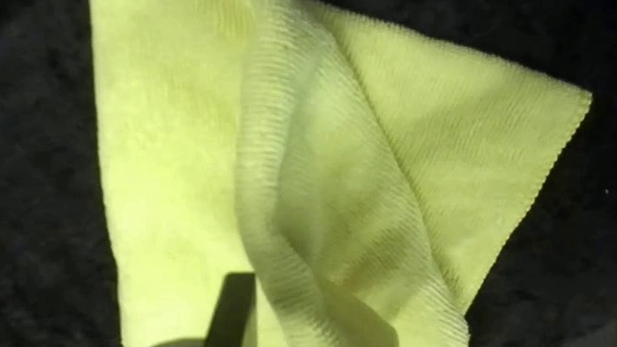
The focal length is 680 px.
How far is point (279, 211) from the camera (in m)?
0.191
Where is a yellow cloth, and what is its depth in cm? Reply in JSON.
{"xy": [332, 147], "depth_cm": 22.0}
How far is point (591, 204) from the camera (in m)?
0.255
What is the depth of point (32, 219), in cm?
27.8
